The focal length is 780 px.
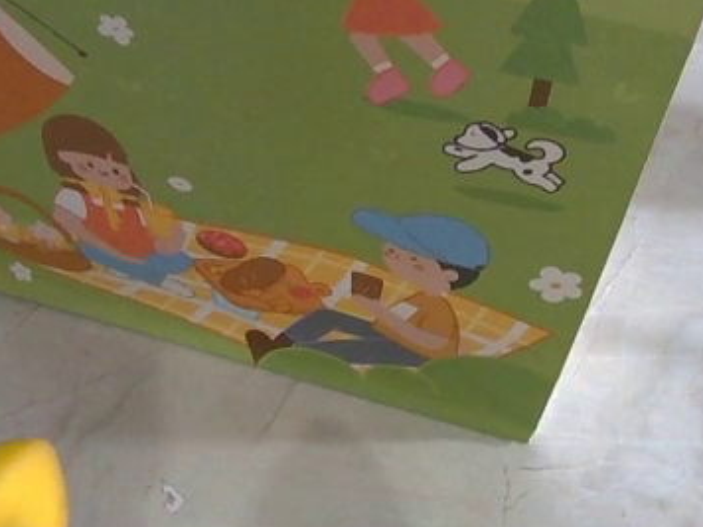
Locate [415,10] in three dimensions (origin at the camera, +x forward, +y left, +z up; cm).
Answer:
(14.7, -1.3, 4.9)

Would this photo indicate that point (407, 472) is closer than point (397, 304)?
No

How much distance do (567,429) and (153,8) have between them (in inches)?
7.39

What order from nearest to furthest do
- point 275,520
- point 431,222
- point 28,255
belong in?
point 431,222
point 275,520
point 28,255

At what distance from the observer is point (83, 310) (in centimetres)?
28.3

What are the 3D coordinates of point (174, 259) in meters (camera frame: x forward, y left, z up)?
(0.239, 0.053, 0.002)

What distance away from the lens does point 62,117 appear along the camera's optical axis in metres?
0.204

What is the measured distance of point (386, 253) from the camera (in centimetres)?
20.6

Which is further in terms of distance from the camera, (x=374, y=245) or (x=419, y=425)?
(x=419, y=425)

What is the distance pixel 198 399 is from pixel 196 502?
0.035 m

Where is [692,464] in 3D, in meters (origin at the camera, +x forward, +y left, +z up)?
(0.256, -0.112, -0.066)

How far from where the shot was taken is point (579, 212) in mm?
173

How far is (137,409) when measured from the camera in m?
0.266

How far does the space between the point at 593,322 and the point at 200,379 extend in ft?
0.475

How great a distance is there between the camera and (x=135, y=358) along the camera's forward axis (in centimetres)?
27.8

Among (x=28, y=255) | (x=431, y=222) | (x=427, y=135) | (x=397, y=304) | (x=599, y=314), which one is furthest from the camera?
(x=599, y=314)

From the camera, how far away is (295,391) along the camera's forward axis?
0.272 m

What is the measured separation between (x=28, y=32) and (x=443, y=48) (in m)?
0.102

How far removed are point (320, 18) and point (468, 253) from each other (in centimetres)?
7.2

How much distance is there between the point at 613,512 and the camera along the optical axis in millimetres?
246

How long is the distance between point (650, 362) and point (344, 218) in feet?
0.475

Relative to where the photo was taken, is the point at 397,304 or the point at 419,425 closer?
the point at 397,304

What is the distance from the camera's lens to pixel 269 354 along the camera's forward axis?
0.871ft
